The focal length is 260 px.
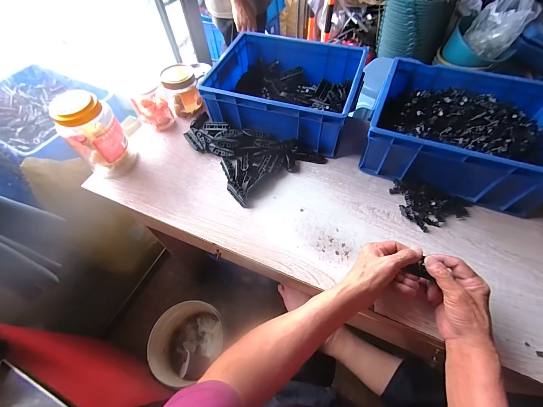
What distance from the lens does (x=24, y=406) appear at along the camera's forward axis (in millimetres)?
437

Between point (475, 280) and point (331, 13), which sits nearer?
point (475, 280)

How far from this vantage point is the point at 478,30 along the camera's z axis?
123.1cm

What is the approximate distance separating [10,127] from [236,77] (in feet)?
3.473

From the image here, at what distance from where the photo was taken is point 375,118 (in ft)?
1.607

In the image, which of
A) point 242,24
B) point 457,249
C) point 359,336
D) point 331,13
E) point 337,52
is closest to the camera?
point 457,249

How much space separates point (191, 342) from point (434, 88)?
1164 millimetres

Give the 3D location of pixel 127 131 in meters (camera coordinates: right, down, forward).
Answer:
(-0.506, -0.253, 0.907)

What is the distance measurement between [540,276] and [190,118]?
83.3cm

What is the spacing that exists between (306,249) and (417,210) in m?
0.246

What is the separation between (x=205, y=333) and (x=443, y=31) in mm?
1839

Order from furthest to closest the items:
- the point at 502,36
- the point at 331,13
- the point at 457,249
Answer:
the point at 331,13
the point at 502,36
the point at 457,249

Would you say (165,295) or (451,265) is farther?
(165,295)

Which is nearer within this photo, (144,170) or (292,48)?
(144,170)

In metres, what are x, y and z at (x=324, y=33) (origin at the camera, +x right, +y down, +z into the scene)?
(0.357, -1.158, 1.753)

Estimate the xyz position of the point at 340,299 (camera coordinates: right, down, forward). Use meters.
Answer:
(0.098, 0.137, 0.370)

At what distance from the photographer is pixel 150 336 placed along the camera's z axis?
894mm

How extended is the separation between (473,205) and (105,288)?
130.7 cm

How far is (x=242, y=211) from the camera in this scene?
1.786 feet

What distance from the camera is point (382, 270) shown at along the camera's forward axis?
37.0cm

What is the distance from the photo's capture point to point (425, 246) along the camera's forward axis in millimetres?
491

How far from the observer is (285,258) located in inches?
19.07

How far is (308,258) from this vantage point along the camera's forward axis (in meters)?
0.484
